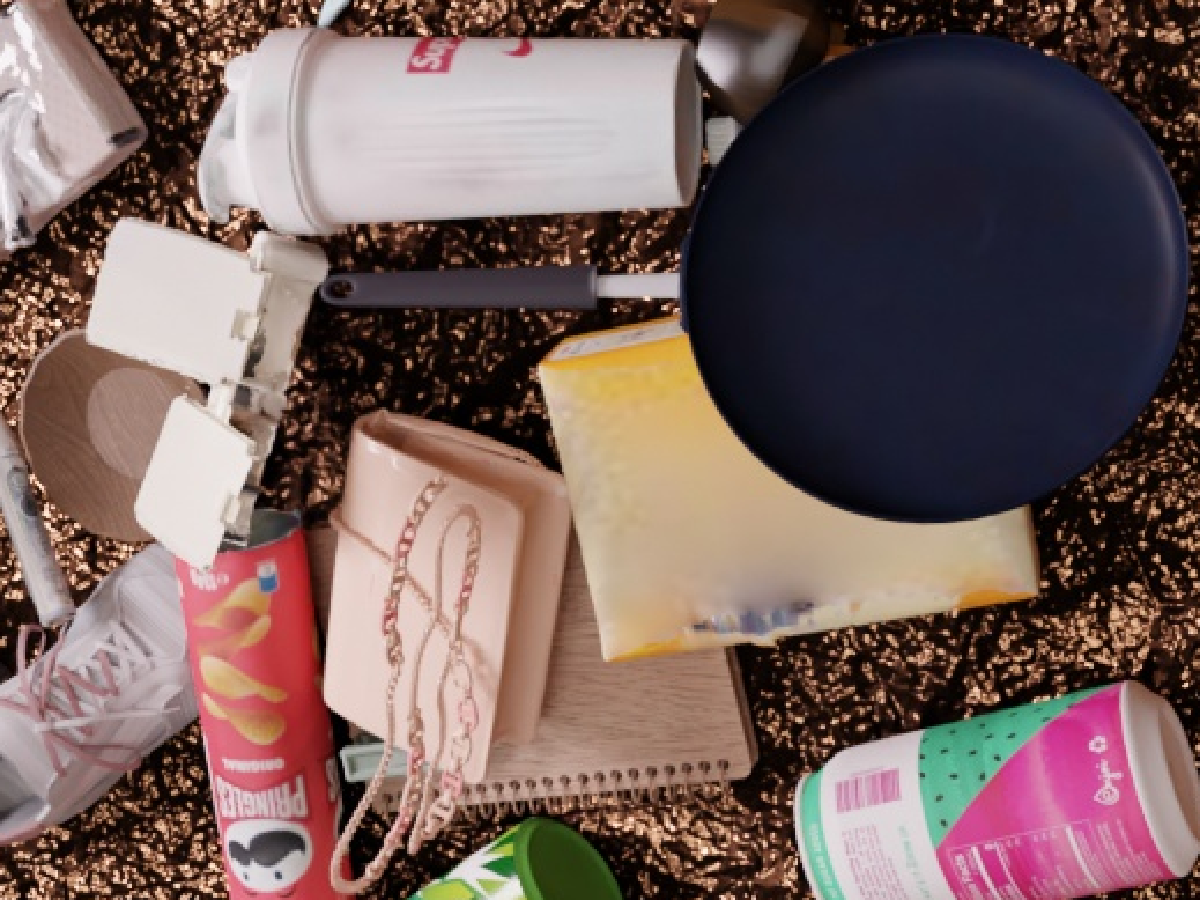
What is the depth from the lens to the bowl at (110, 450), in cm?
111.6
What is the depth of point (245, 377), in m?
0.92
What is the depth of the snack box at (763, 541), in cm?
94.1
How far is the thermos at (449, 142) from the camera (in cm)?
96.4
